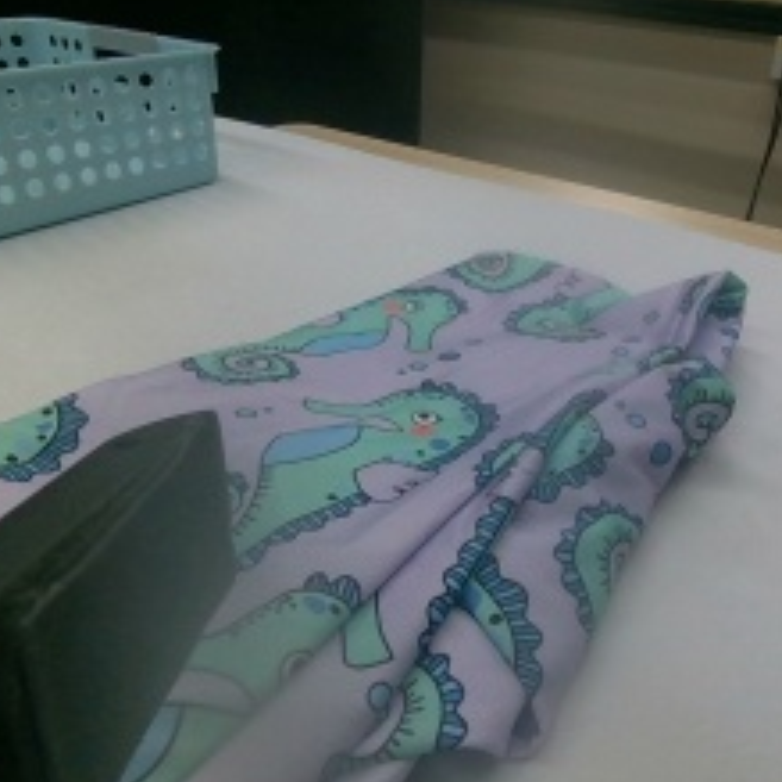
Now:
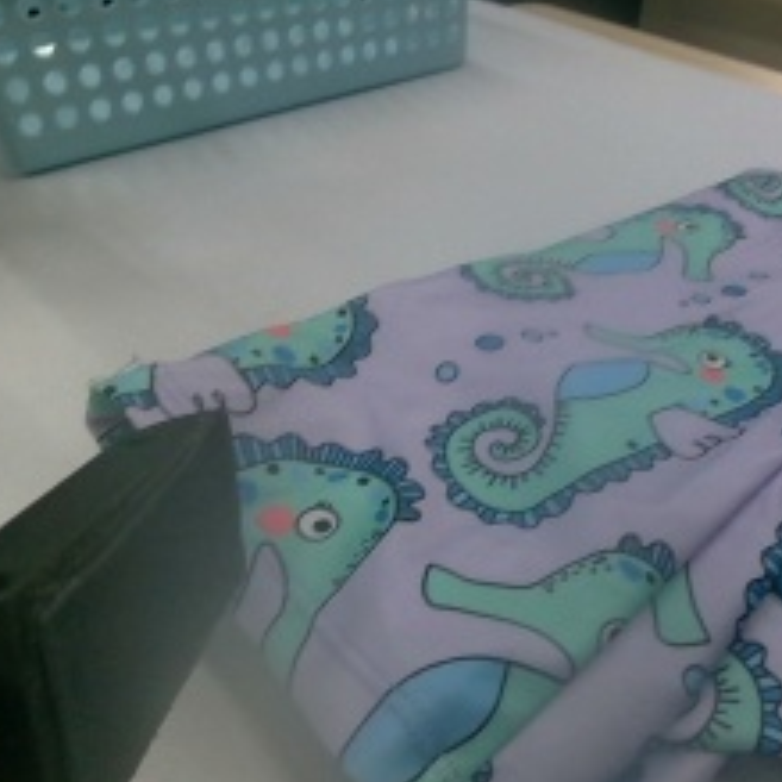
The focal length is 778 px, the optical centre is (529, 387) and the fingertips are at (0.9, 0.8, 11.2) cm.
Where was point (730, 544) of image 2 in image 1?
[417, 570]
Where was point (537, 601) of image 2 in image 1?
[220, 646]
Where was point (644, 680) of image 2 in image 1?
[330, 703]
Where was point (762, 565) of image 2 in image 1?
[444, 584]
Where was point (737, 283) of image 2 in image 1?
[452, 350]
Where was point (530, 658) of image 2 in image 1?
[208, 698]
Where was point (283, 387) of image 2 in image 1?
out of view
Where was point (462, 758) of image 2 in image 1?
out of view
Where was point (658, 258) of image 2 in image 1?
[384, 336]
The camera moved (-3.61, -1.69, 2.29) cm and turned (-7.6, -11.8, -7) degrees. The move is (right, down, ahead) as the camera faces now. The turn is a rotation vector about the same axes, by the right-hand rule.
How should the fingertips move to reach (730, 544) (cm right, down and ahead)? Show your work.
Same point in image 1: (417, 570)
Lens distortion: small
With the camera's turn undone = (417, 570) rotated by (7.6, 11.8, 7) degrees = (564, 458)
Shift in x = 564 - 730 = -166 px
Pixels from centre = 564 - 529 = 35 px
Depth = (focal length * move right - pixels from centre * move ahead) / shift = (778 * (-3.61) - 35 * 2.29) / (-166) = (-2808.58 - 80.15) / (-166) = -2888.73 / (-166) = 17.4 cm
Right of the camera = (x - centre x) * depth / focal length = (730 - 529) * 17.4 / 778 = 4.5 cm
Down from the camera = (y - centre y) * depth / focal length = (544 - 387) * 17.4 / 778 = 3.5 cm
From the fingertips = (right, down, depth) - fingertips = (4.5, 3.5, 17.4) - (0.9, 0.8, 11.2) = (3.6, 2.7, 6.2) cm
Would closing now pinch that exact spot? no
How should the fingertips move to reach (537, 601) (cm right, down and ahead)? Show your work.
Same point in image 1: (220, 646)
Lens distortion: small
With the camera's turn undone = (220, 646) rotated by (7.6, 11.8, 7) degrees = (380, 498)
Shift in x = 380 - 537 = -157 px
Pixels from centre = 380 - 529 = -149 px
Depth = (focal length * move right - pixels from centre * move ahead) / shift = (778 * (-3.61) - (-149) * 2.29) / (-157) = (-2808.58 - (-341.21)) / (-157) = -2467.37 / (-157) = 15.7 cm
Right of the camera = (x - centre x) * depth / focal length = (537 - 529) * 15.7 / 778 = 0.2 cm
Down from the camera = (y - centre y) * depth / focal length = (601 - 387) * 15.7 / 778 = 4.3 cm
From the fingertips = (right, down, depth) - fingertips = (0.2, 4.3, 15.7) - (0.9, 0.8, 11.2) = (-0.7, 3.5, 4.5) cm
Would closing now pinch that exact spot? no
